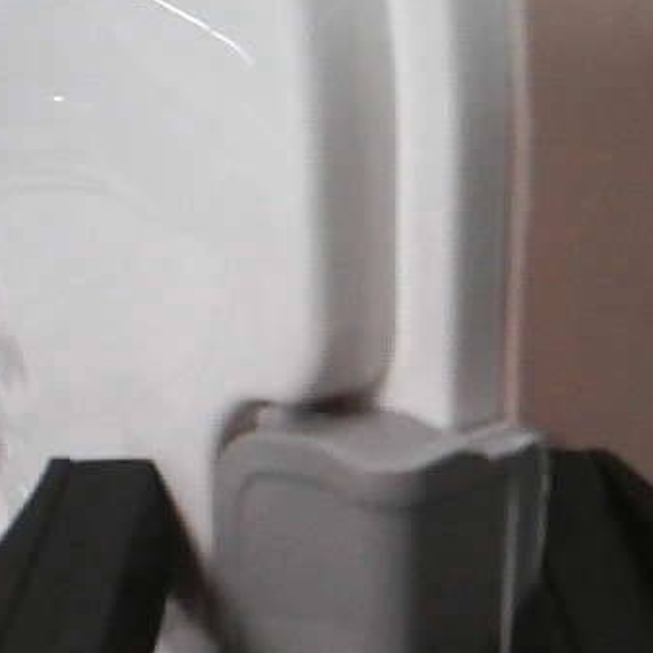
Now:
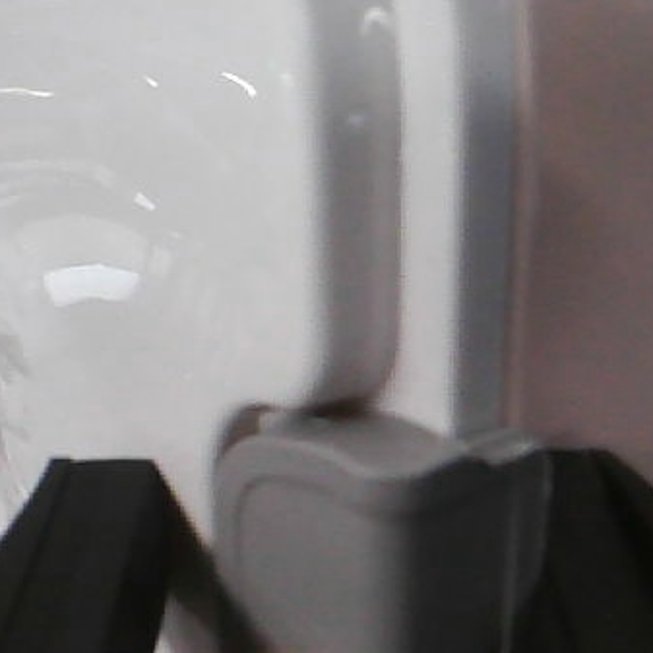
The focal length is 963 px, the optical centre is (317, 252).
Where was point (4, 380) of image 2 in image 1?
[5, 381]
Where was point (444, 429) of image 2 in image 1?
[442, 423]
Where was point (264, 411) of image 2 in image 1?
[262, 407]
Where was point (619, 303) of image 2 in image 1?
[614, 294]
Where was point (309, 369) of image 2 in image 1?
[306, 366]
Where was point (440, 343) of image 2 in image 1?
[434, 334]
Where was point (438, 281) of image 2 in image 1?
[432, 272]
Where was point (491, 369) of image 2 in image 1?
[485, 359]
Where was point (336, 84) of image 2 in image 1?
[328, 74]
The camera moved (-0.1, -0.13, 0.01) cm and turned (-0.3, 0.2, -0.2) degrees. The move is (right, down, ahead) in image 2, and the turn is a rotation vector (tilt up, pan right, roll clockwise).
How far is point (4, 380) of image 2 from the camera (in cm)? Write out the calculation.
In image 1: (5, 381)
Lens distortion: small
Without the rotation = (5, 381) rotated by (0.3, -0.2, 0.2) degrees = (1, 375)
Shift in y = 375 - 380 = -5 px, too small to triangulate
Depth by eye ≈ 17.0 cm
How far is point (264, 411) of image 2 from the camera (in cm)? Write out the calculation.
In image 1: (262, 407)
Lens distortion: small
Without the rotation = (262, 407) rotated by (0.3, -0.2, 0.2) degrees = (258, 402)
Shift in y = 402 - 411 = -9 px, too small to triangulate
Depth by eye ≈ 10.4 cm
